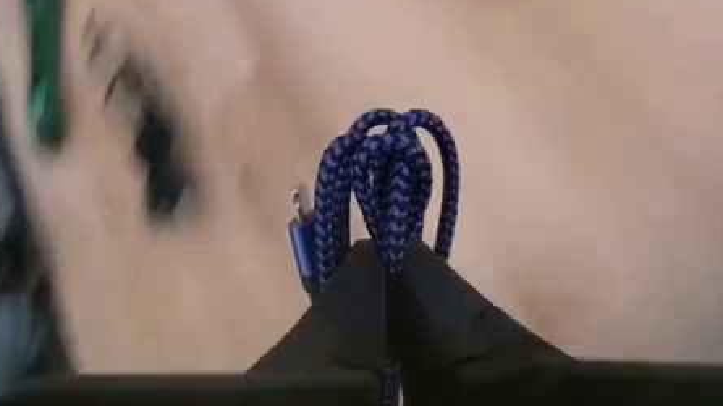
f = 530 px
Please give distance of the point at 414,62 from the point at 681,29.
1: 34 mm
2: 63 mm
3: 18 mm
4: 116 mm
4
Which is the closer of the two, the point at 327,47 or the point at 570,207?
1: the point at 327,47
2: the point at 570,207
2
What depth does the camera see the point at 681,29 at?
1: 111 mm
2: 905 mm
3: 223 mm
4: 449 mm
3
how far is the point at 327,47 from the point at 241,253 in real life
1: 121 mm
2: 67 mm
3: 37 mm
4: 21 mm
1
how far away is the point at 414,62 from the camera in this shot
1: 70 mm
2: 512 mm
3: 136 mm
4: 264 mm
4
